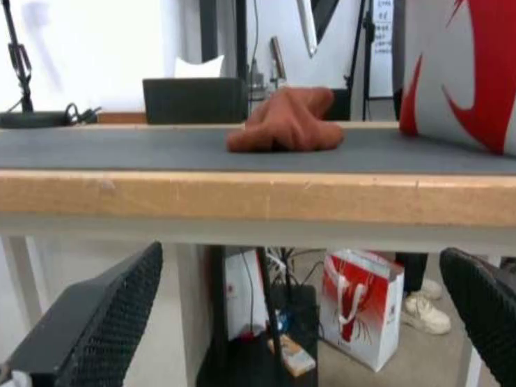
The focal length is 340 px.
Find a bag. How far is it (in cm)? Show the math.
Position in the image: (361, 289)
Opposite edges: (320, 306), (399, 313)
Size in pixels = √((399 - 320)² + (313 - 306)²) = 79 px
Real size ≈ 32.0 cm
Distance = focal length × real size / size in pixels = 340 × 32.0 / 79 = 137.7 cm
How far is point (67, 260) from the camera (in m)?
1.03
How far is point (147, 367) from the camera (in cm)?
111.4
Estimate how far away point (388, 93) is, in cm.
261.4
